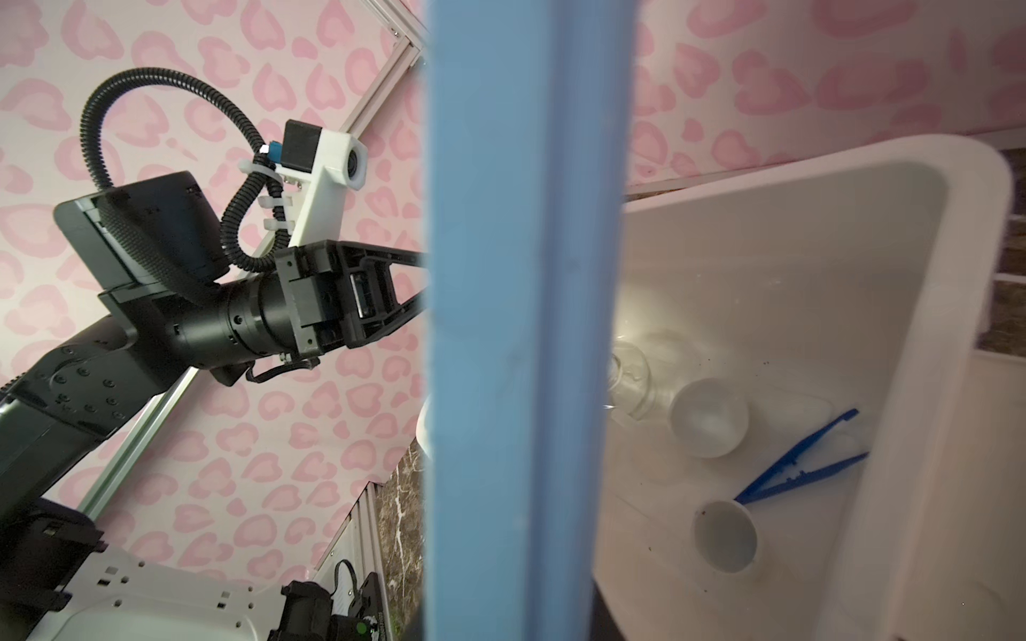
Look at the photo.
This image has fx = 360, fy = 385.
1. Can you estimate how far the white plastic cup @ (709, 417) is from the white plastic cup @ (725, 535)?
88 mm
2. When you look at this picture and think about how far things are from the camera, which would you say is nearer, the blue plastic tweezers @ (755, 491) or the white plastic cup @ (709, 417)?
the blue plastic tweezers
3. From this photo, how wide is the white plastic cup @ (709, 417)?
66 mm
